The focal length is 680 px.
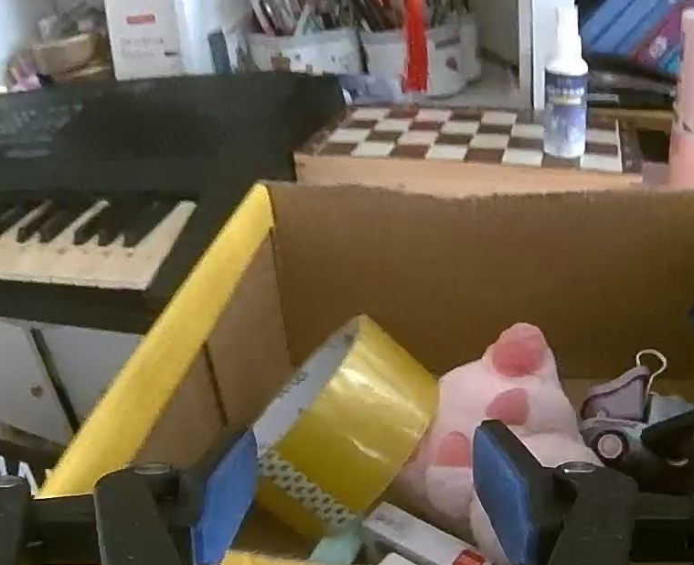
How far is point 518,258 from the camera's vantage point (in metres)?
0.32

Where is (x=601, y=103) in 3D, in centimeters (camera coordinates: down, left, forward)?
(-17.8, -25.2, 63.0)

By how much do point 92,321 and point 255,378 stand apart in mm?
229

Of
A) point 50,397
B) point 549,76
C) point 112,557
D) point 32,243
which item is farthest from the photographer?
point 50,397

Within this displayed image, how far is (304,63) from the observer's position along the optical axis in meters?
0.80

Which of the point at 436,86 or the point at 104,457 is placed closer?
the point at 104,457

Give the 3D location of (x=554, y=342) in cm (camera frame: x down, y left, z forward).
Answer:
(3.2, -10.9, 34.6)

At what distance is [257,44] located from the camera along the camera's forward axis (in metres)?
0.82

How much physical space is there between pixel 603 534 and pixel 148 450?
0.567ft

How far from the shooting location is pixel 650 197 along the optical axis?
29.6cm

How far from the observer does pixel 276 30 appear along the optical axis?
81.2 centimetres

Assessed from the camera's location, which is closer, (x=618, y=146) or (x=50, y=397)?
(x=618, y=146)

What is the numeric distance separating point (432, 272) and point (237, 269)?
0.10 meters

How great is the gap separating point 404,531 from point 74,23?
943 millimetres

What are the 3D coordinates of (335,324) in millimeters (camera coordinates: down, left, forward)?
(22, 6, 366)

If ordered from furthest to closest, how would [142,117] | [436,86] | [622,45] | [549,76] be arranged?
1. [436,86]
2. [142,117]
3. [622,45]
4. [549,76]

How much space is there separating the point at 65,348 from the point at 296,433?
38.24 inches

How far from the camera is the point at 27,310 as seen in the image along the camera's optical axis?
0.52m

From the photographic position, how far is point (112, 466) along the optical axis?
0.636 ft

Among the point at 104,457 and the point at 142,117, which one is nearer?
the point at 104,457

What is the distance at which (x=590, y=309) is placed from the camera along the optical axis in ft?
1.08

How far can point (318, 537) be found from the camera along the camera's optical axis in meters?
0.26

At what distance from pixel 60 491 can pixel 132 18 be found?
2.523 ft
